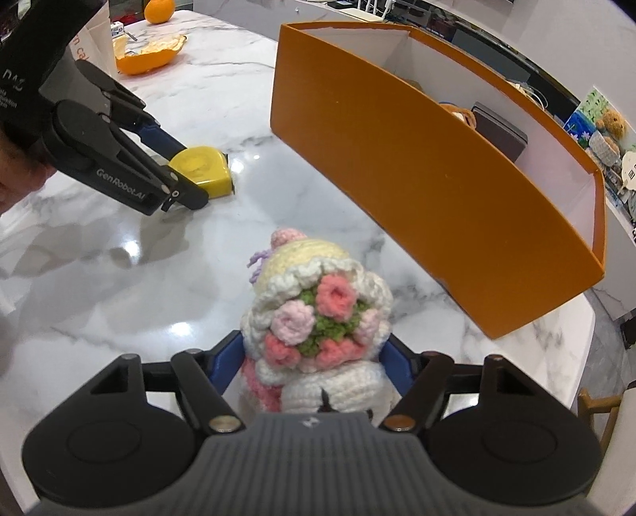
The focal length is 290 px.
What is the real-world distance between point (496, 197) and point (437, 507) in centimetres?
16.6

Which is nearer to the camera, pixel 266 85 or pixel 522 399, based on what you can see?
pixel 522 399

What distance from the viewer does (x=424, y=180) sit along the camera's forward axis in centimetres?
18.4

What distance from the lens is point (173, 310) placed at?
18.3 cm

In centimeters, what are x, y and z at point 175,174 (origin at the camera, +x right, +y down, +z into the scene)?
(-9.3, -6.2, 17.9)

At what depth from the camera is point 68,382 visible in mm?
142

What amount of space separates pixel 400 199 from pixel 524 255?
9.9 cm

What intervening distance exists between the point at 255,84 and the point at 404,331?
1.132ft

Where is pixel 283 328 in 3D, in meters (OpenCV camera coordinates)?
(-0.011, 0.022, 0.108)

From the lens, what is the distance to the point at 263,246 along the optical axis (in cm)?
21.8

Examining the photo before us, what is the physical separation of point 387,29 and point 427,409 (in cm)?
37.7

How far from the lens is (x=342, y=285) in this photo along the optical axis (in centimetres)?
11.0

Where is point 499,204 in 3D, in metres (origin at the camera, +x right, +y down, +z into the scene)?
(0.110, -0.037, 0.149)

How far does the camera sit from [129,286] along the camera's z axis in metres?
0.185

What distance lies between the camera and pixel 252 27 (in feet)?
4.604

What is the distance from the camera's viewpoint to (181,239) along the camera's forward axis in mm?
210

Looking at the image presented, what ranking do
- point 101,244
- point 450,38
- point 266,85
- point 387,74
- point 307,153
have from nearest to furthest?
point 387,74, point 101,244, point 307,153, point 266,85, point 450,38

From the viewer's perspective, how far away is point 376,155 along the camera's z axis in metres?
0.203

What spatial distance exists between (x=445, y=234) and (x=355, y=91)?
119 millimetres

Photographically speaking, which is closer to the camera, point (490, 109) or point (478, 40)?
point (490, 109)

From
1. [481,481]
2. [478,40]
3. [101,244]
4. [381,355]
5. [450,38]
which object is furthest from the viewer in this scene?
[450,38]

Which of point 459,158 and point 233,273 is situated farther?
point 233,273

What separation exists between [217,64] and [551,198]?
0.498 meters
